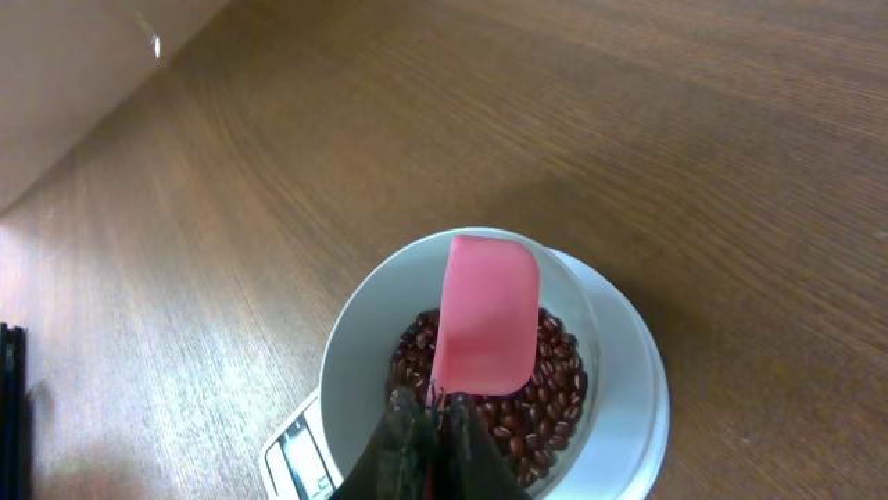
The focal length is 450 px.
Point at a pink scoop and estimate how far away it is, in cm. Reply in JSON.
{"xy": [486, 349], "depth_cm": 9.7}
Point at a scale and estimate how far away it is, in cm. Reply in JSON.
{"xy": [615, 470], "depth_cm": 17.8}
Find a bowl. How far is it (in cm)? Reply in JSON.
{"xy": [398, 292], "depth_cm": 22.2}
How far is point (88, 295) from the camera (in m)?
0.494
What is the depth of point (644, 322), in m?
0.235
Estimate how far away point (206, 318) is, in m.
0.387
